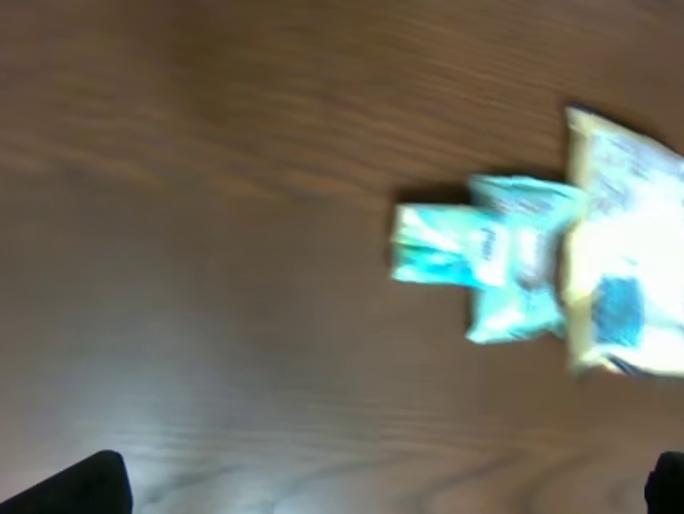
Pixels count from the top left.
The z-distance from the camera to the bag at (636, 266) is 40 cm.
In this image, the bag at (636, 266) sits on the gripper's right.
